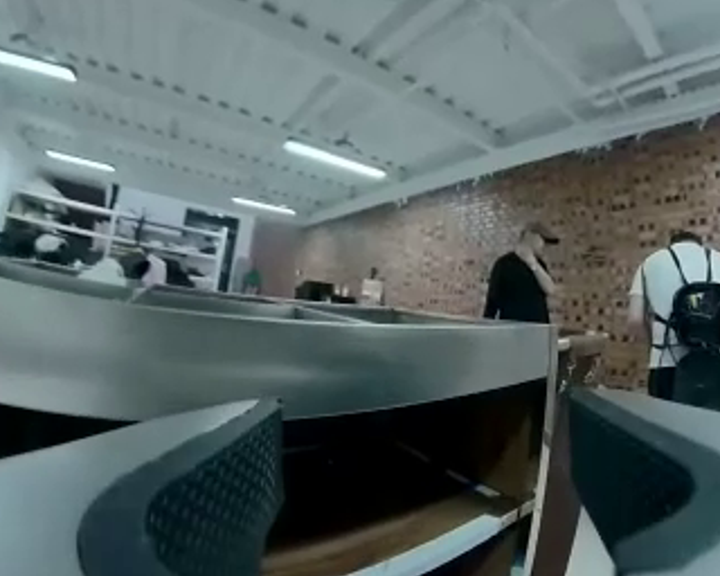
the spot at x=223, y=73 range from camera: 285 centimetres
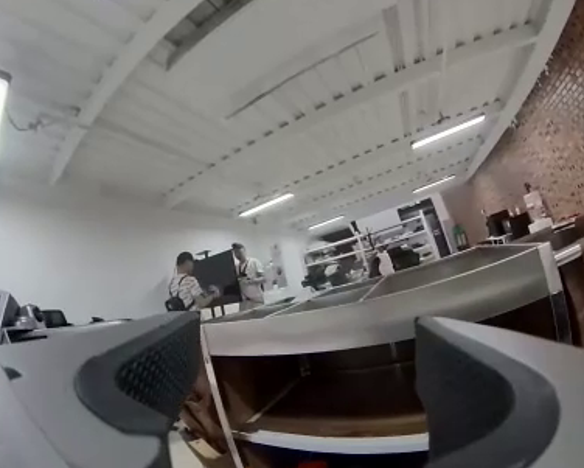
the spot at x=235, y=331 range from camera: 53 centimetres
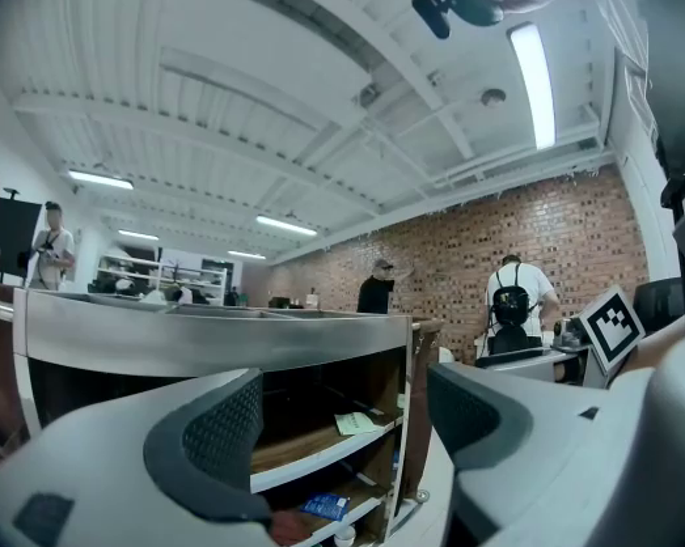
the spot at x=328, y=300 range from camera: 456 centimetres
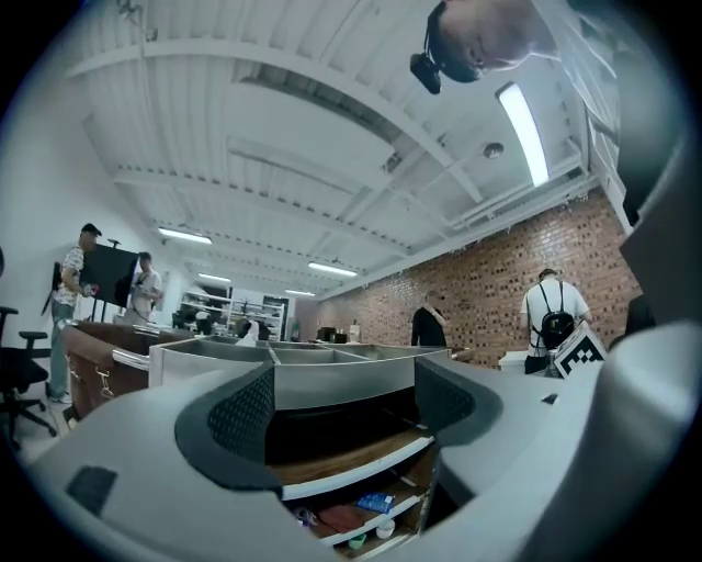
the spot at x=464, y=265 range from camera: 249 centimetres
